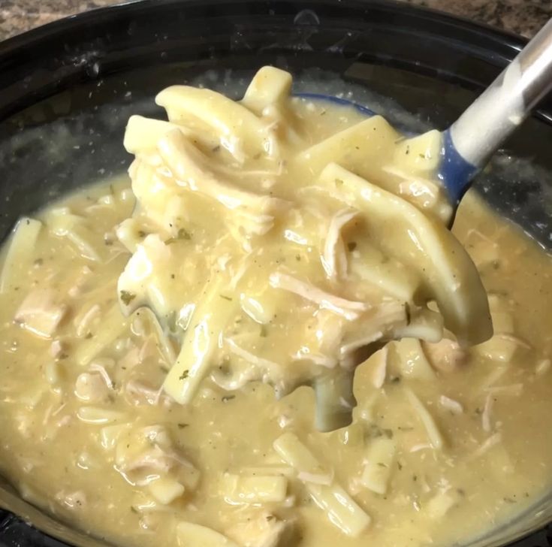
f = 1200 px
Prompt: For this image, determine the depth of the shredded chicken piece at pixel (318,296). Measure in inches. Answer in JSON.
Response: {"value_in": 13.3}

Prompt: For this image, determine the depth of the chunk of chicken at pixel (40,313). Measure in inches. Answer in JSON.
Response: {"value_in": 17.8}

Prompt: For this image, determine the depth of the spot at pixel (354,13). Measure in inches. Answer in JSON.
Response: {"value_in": 18.8}

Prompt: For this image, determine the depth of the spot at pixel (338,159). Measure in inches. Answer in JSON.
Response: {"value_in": 14.3}

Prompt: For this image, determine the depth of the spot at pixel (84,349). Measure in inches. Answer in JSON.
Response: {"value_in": 17.5}

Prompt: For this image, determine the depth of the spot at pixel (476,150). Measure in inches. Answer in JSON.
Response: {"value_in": 13.8}

